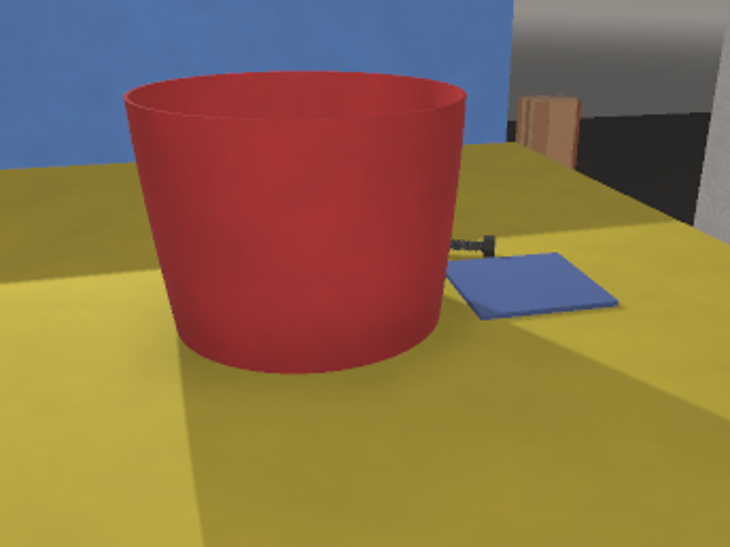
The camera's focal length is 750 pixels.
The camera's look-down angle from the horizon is 22 deg.
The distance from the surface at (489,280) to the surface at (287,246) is 19 cm.
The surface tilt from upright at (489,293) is 90 deg.
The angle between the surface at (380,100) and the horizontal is 87 deg.
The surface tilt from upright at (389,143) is 2 deg.
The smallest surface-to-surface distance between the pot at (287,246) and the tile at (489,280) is 2 cm.
